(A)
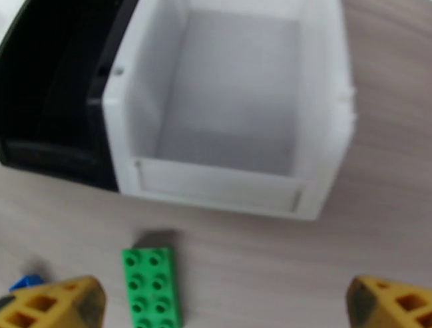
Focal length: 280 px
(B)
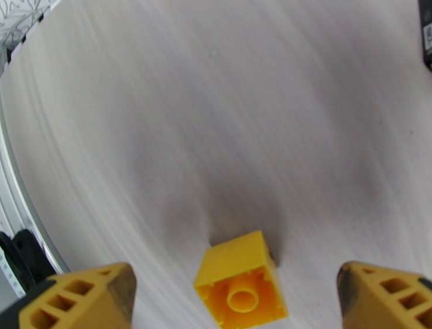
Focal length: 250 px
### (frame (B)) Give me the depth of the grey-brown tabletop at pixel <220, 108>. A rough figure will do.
127 mm.

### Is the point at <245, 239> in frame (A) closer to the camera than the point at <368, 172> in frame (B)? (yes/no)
No.

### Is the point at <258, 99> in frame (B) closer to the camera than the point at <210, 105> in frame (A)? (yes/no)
Yes.

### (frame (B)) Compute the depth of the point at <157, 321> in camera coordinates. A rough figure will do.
144 mm.

